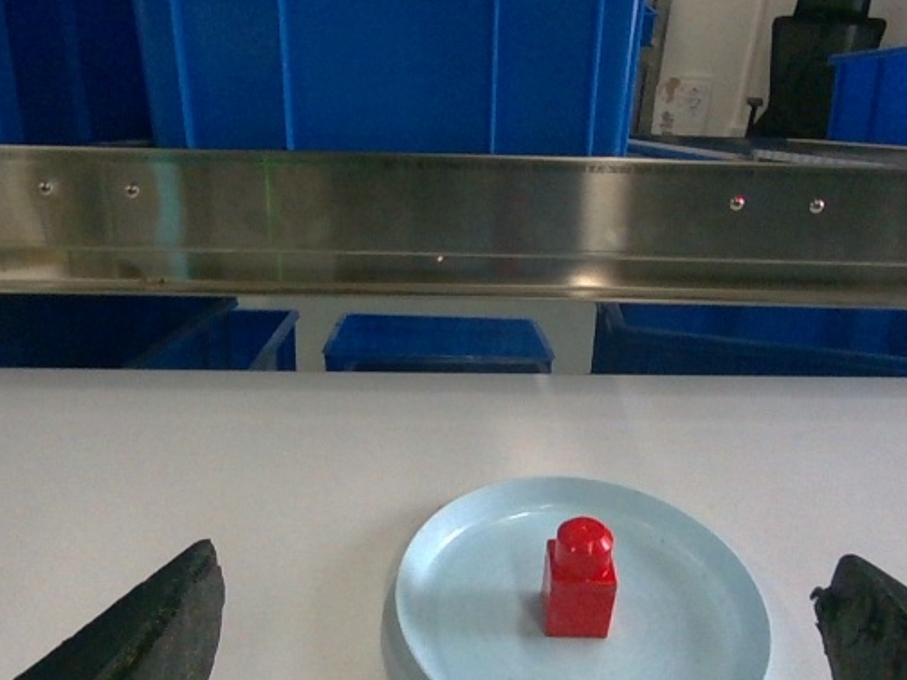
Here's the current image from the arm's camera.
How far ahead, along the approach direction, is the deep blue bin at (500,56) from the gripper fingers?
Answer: 16.7 in
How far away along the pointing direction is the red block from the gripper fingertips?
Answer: 6.8 in
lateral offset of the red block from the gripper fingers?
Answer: 1.8 in right
